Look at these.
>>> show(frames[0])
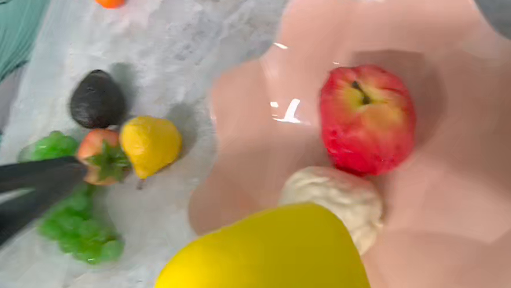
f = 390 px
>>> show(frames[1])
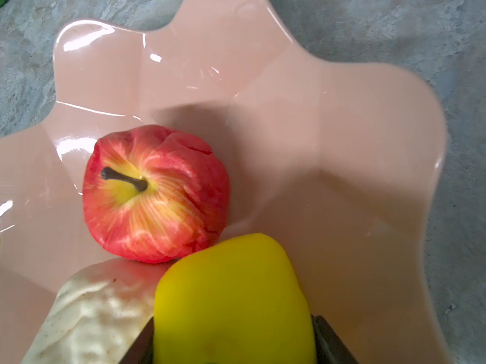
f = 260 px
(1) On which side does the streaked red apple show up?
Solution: left
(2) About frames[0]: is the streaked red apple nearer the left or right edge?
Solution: right
